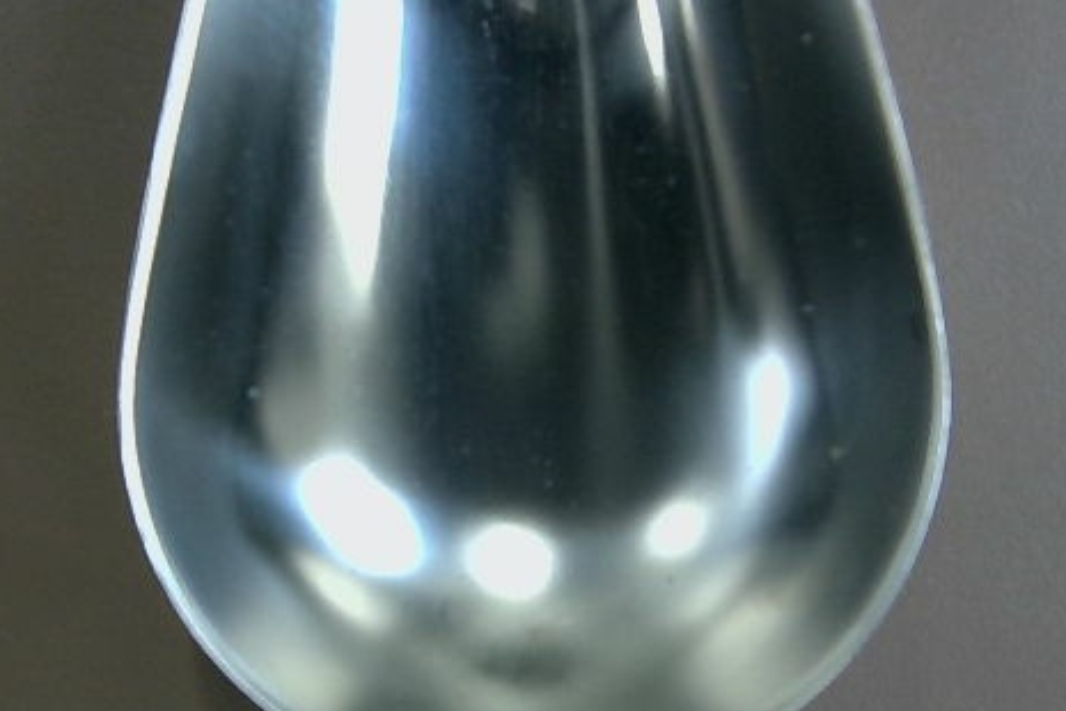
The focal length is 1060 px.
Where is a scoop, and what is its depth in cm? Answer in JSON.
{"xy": [537, 349], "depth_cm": 15.3}
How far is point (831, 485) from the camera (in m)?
0.150
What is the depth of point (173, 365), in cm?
14.3
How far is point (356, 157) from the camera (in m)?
0.149
